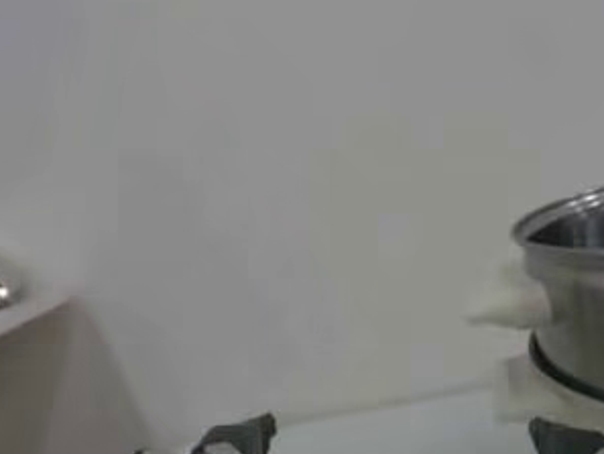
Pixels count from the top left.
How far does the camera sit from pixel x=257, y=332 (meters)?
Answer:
0.763 m
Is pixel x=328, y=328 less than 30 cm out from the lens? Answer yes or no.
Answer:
no
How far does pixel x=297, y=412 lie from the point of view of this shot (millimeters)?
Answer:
763 mm
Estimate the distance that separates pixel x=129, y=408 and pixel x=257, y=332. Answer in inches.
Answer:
7.3 in
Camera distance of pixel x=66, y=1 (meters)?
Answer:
0.765 m
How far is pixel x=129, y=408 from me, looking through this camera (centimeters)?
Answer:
80.7 cm
